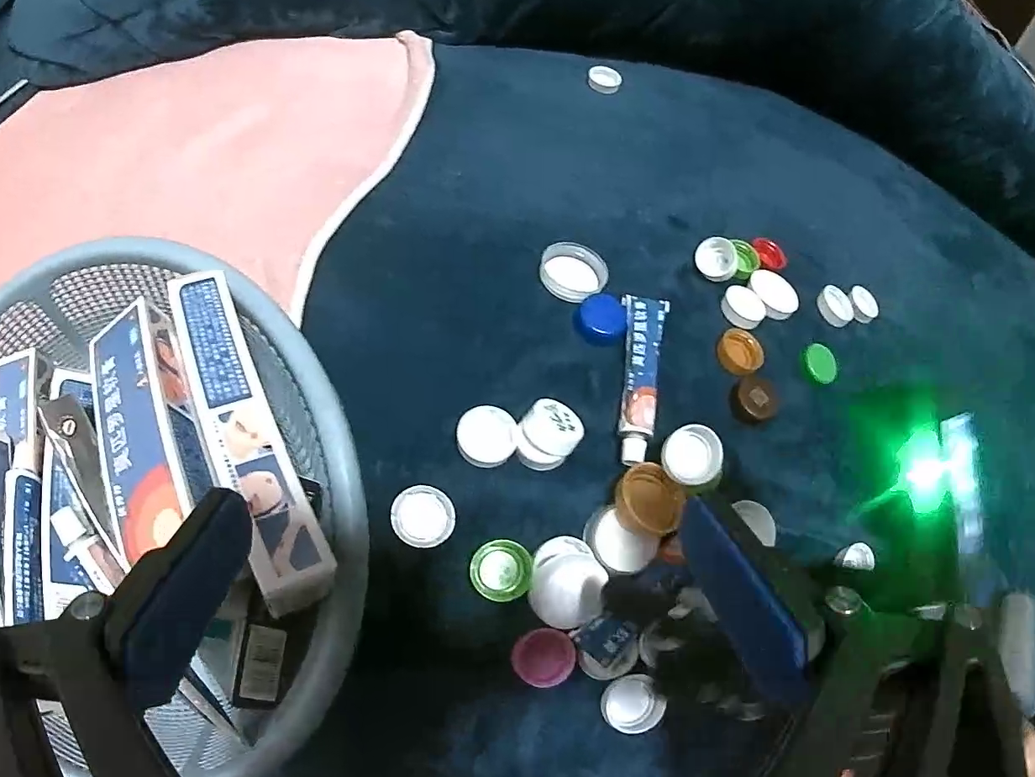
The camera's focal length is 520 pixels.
Q: Say the pink cloth at (x=288, y=129) is blown leftward. Does it drift toward the edge or the middle of the image?
A: the edge
Q: Reading the photo left to right like a line of English text, do you come to the brown cap at (x=736, y=350) after or before the photo's centre?
A: after
Q: Which direction would be a mistaken instruction for sliding from the brown cap at (x=736, y=350) over to the white cap at (x=484, y=433) in this image, left or right?
A: right
Q: If you convert top-origin pixel y to y-up coordinates using y' = height - y, which has the larger y', the green cap at (x=503, y=566) or the brown cap at (x=736, y=350)?
A: the brown cap
